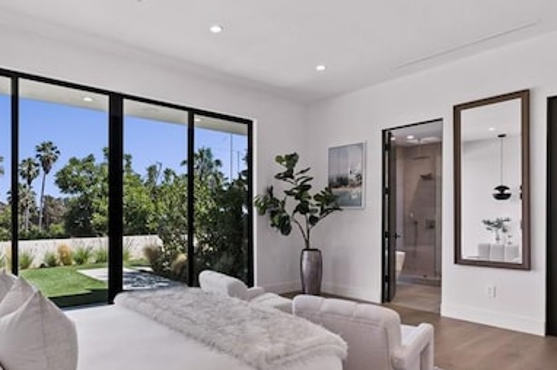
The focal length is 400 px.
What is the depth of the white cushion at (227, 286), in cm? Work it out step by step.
Endpoints: (198, 277), (249, 289)
Physical size ≈ 39.6 cm
Size in pixels = √((249 − 198)² + (289 − 277)²) = 52 px
Distance = focal length × physical size ÷ size in pixels = 400 × 39.6 ÷ 52 = 304.6 cm
